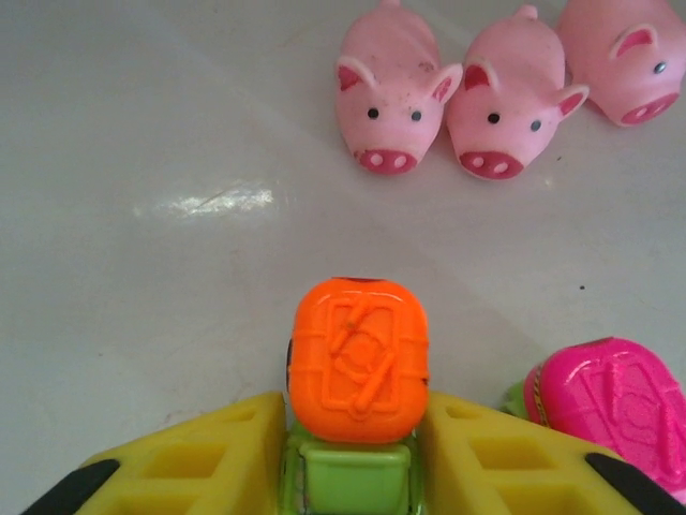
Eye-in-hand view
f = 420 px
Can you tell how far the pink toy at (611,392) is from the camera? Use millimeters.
74 mm
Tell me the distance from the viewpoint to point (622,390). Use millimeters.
74 mm
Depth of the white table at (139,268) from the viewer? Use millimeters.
113 mm
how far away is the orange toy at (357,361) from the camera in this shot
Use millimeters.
73 mm
